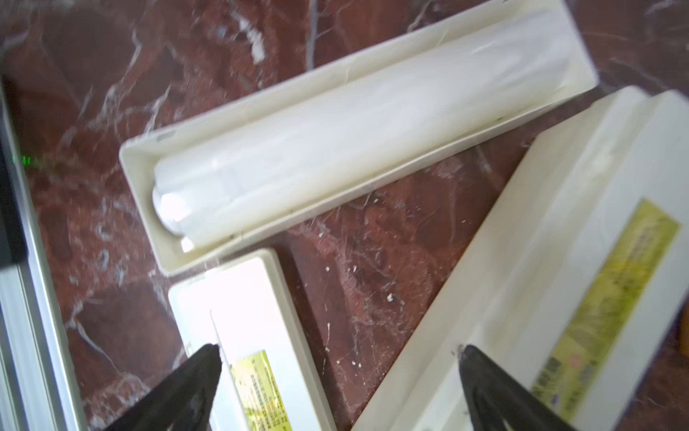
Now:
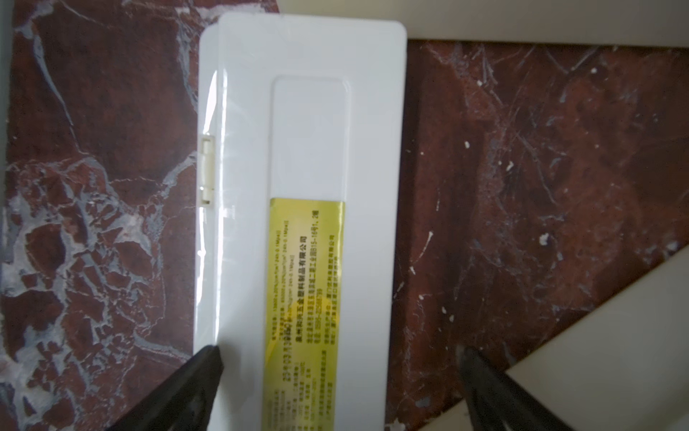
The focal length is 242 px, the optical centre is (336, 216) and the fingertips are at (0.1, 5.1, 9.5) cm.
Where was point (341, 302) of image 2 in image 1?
[283, 399]
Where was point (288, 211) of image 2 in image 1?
[240, 367]
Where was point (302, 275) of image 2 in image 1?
[258, 394]
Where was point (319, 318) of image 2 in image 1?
[275, 411]
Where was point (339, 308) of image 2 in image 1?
[282, 401]
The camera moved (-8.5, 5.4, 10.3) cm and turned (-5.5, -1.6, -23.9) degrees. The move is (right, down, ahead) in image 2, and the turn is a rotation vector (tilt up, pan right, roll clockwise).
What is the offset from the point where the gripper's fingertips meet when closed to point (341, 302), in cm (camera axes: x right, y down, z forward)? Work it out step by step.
Match in image 1: (283, 399)
Lens distortion: small
Without the rotation = (283, 399) rotated by (5.5, 1.6, 23.9) degrees = (233, 332)
Parallax in x = 233 - 341 = -108 px
Pixels from centre = 233 - 336 = -103 px
Depth = (focal length * move right - pixels from centre * move ahead) / parallax = (242 * (-8.5) - (-103) * 10.3) / (-108) = (-2057 - (-1060.9)) / (-108) = -996.1 / (-108) = 9.2 cm
Right of the camera ≈ 0.2 cm
Down from the camera ≈ 3.1 cm
Offset = (right, down, depth) - fingertips = (0.2, 3.1, 9.2) - (0.1, 5.1, 9.5) = (0.1, -2.0, -0.3) cm
Between the fingers? no
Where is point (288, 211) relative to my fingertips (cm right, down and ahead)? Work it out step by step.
Match in image 1: (240, 367)
Lens distortion: small, but non-square pixels can throw off triangulation
Estimated depth ≈ 9.6 cm
Right of the camera = (x - centre x) * depth / focal length = (288 - 336) * 9.6 / 242 = -1.9 cm
Down from the camera = (y - centre y) * depth / focal length = (211 - 216) * 9.6 / 242 = -0.2 cm
Offset = (right, down, depth) - fingertips = (-1.9, -0.2, 9.6) - (0.1, 5.1, 9.5) = (-2.0, -5.3, 0.1) cm
Between the fingers? no
